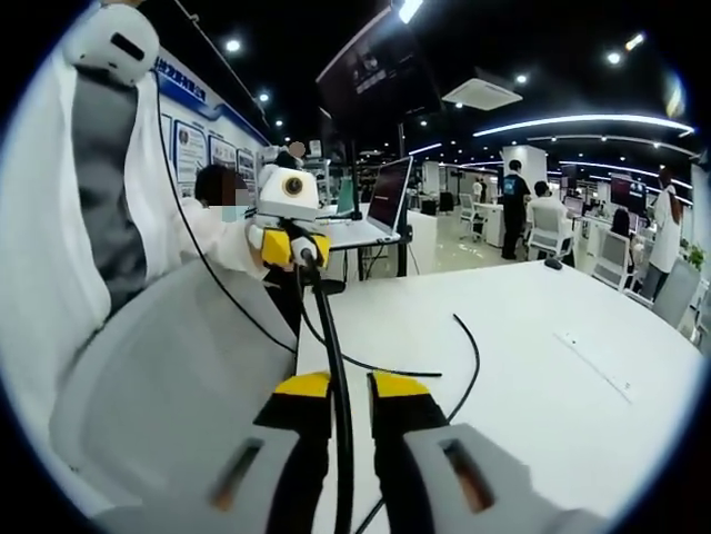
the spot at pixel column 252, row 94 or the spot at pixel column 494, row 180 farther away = spot at pixel column 494, row 180
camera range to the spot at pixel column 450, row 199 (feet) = 15.9
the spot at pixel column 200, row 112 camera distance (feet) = 5.5
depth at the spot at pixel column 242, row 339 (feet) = 1.1
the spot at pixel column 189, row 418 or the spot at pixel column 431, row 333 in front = spot at pixel column 189, row 418
